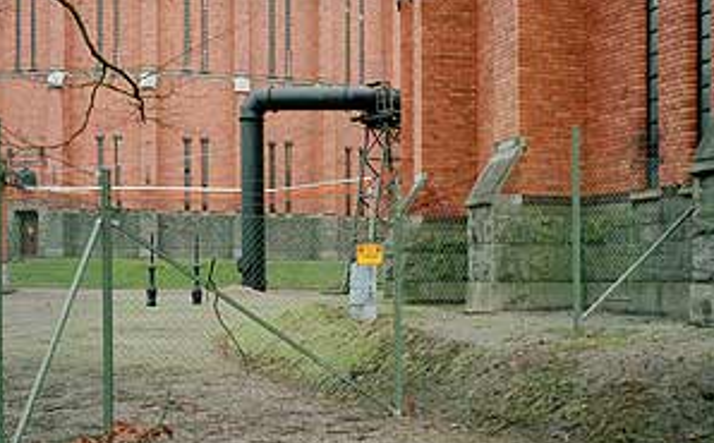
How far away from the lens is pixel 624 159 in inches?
530

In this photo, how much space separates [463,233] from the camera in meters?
16.3

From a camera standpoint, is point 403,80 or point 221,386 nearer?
point 221,386

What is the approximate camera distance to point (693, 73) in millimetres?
12162

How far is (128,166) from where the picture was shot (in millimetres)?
44056

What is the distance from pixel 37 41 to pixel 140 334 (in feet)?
108

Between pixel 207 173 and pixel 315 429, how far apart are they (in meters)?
37.0

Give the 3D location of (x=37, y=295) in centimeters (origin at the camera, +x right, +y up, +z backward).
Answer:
(-863, -199, -2701)

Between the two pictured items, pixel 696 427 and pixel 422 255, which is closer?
pixel 696 427

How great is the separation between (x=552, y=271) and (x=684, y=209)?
2.61 meters

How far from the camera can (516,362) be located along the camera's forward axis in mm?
9338

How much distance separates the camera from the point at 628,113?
1338 cm

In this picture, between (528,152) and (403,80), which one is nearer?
(528,152)

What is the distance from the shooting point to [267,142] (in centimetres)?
4644

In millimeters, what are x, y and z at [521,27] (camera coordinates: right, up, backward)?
(2474, 2917, -13809)

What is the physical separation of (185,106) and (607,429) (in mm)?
39534

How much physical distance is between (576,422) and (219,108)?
129 ft

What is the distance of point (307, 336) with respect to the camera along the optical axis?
13808mm

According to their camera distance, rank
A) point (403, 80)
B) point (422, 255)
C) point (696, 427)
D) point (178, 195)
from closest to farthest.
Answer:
point (696, 427) < point (422, 255) < point (403, 80) < point (178, 195)

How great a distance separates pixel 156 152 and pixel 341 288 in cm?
2280

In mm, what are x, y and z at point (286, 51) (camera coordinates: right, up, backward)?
(-3416, 8533, -47370)

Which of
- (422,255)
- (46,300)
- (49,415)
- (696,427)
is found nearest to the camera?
(696,427)

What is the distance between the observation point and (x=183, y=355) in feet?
45.0
